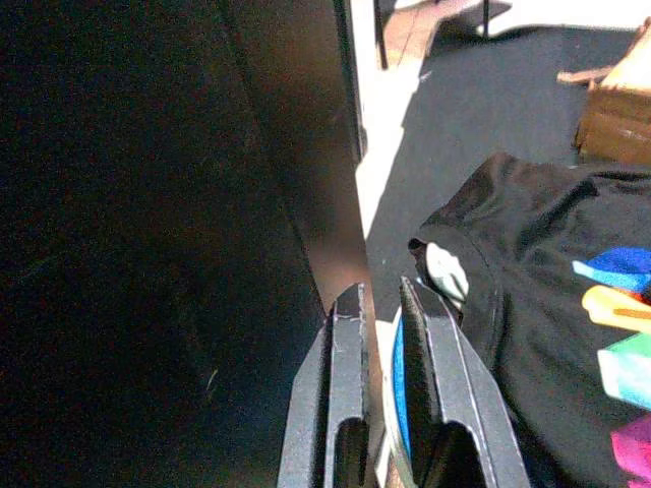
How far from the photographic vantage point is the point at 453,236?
11.92 inches

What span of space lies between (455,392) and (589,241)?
0.826ft

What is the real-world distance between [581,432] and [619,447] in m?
0.015

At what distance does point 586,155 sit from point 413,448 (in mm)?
1182

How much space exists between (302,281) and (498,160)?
0.213 m

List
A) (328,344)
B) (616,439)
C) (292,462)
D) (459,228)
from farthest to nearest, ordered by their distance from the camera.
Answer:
(459,228) → (616,439) → (328,344) → (292,462)

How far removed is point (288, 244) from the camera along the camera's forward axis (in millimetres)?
194

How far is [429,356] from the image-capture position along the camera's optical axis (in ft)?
0.260

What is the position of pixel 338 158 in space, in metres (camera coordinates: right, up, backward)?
(0.005, 0.054, -0.253)

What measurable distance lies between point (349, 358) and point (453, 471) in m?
0.026

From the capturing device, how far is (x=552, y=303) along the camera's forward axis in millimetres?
230

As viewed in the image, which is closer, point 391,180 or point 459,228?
point 459,228

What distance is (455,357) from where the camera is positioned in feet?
0.257

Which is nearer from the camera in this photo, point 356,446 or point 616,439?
point 356,446

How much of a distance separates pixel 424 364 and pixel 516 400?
162 millimetres

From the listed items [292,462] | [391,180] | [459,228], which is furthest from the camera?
[391,180]

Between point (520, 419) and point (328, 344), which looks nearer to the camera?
point (328, 344)

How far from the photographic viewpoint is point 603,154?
3.324ft

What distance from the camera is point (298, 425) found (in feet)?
0.227

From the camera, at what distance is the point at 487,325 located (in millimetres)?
240

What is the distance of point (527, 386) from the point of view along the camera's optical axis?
211 mm

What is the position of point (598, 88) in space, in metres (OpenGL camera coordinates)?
(0.602, 0.355, -0.924)

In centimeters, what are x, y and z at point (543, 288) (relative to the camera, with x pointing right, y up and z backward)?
(12.6, -2.5, -24.4)
